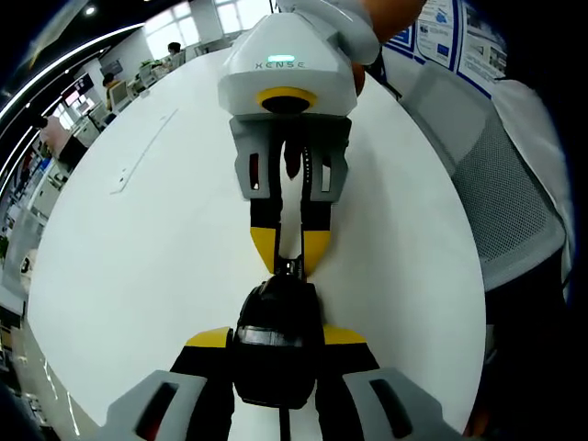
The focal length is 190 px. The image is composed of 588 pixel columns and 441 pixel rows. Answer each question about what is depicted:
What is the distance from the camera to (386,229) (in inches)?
7.51

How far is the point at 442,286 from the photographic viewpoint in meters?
0.153

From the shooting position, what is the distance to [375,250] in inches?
7.17

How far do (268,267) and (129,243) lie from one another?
21.9cm

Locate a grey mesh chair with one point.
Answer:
(501, 202)

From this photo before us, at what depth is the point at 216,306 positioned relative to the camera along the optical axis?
173 mm

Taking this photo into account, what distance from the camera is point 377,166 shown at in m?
0.232

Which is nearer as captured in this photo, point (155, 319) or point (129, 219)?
point (155, 319)

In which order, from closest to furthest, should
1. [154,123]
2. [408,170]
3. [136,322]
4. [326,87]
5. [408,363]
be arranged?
[326,87] → [408,363] → [136,322] → [408,170] → [154,123]

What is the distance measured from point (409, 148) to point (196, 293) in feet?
1.197

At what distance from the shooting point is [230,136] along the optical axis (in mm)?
295

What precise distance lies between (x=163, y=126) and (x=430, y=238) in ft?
1.930

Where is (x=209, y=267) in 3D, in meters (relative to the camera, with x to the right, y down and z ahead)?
(-0.076, 0.037, 0.192)

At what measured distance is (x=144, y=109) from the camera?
0.516 metres

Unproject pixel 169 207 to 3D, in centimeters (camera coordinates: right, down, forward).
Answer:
(-15.8, -3.6, 23.9)

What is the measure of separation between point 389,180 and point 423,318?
0.563ft

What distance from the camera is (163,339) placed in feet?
0.521

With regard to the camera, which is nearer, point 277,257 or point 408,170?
point 277,257

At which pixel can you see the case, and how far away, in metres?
(276,340), 0.079 metres
